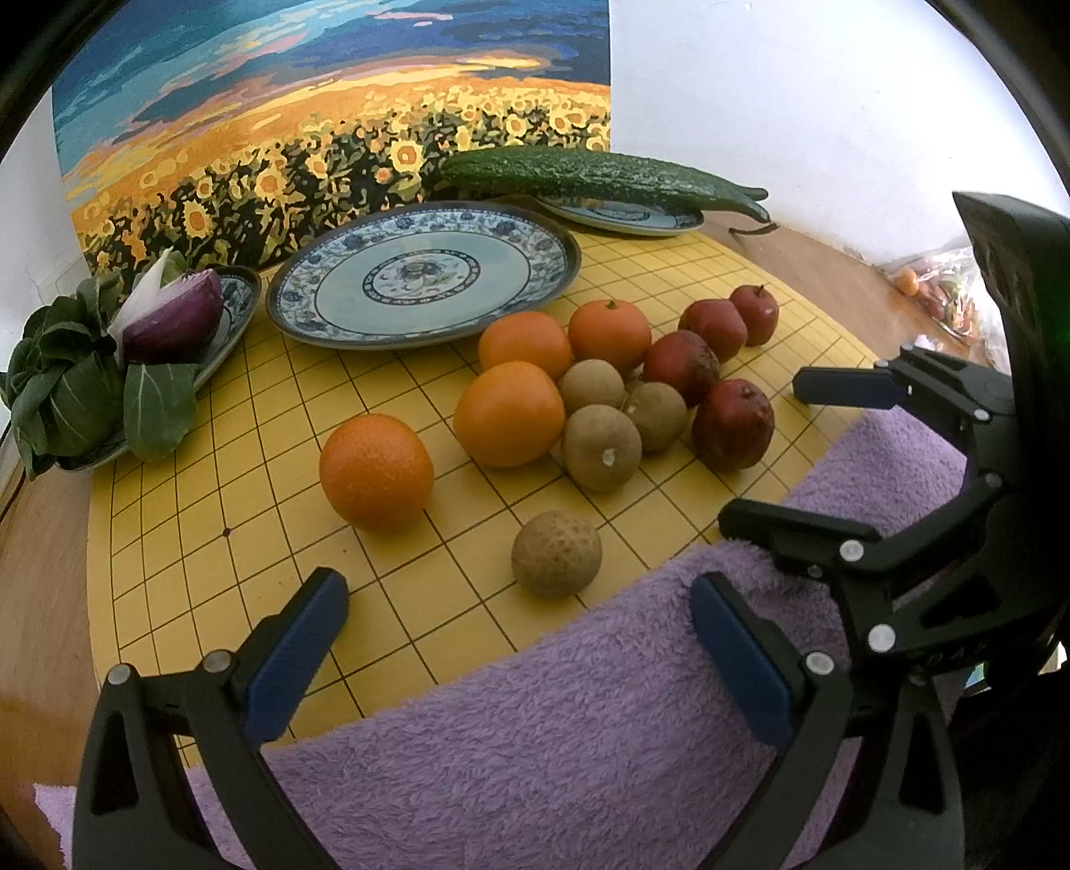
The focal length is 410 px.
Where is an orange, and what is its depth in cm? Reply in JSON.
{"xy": [376, 472], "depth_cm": 10.4}
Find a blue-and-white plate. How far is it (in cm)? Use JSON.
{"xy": [667, 219], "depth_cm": 28.8}
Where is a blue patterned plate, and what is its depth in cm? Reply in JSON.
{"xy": [239, 285], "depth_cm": 20.4}
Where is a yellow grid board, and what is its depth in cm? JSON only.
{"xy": [202, 539], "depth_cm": 11.8}
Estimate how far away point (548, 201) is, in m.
0.27
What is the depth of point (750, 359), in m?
0.18
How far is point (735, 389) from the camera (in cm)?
12.2
